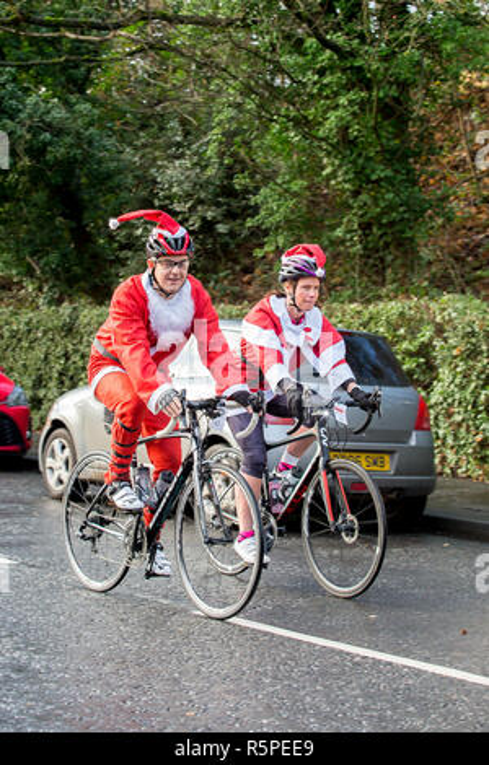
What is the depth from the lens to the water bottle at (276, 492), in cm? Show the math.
Edges: (275, 474), (276, 514)
Actual size across the view ≈ 24.0 cm
Size in pixels = √((276 − 275)² + (514 − 474)²) = 40 px
Focal length ≈ 1060 px
Depth = focal length × actual size ÷ size in pixels = 1060 × 24.0 ÷ 40 = 636.0 cm
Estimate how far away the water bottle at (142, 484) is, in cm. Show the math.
Edges: (140, 466), (147, 506)
Actual size across the view ≈ 23.5 cm
Size in pixels = √((147 − 140)² + (506 − 466)²) = 41 px
Depth = focal length × actual size ÷ size in pixels = 1060 × 23.5 ÷ 41 = 607.6 cm
